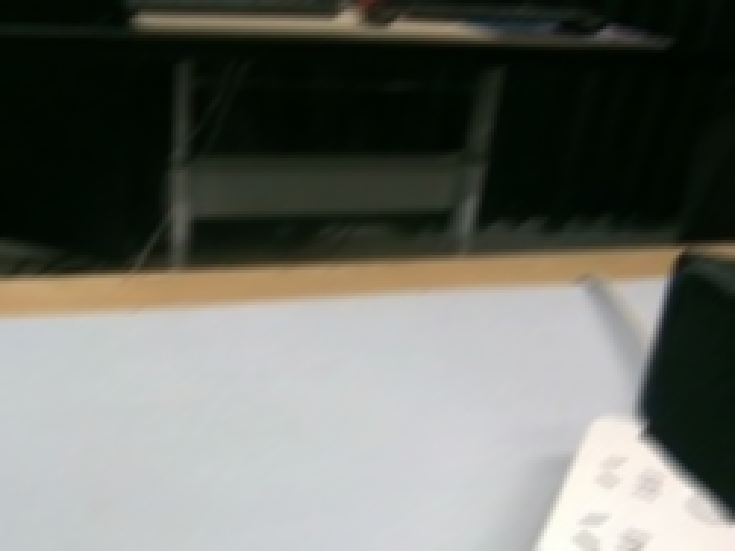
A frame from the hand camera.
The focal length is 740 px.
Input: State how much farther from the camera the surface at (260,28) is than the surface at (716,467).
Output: roughly 1.24 metres
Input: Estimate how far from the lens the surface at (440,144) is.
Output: roughly 2.37 metres
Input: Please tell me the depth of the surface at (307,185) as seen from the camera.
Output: roughly 2.02 metres
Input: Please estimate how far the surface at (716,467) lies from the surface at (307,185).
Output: roughly 1.96 metres
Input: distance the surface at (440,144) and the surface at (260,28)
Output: roughly 1.11 metres
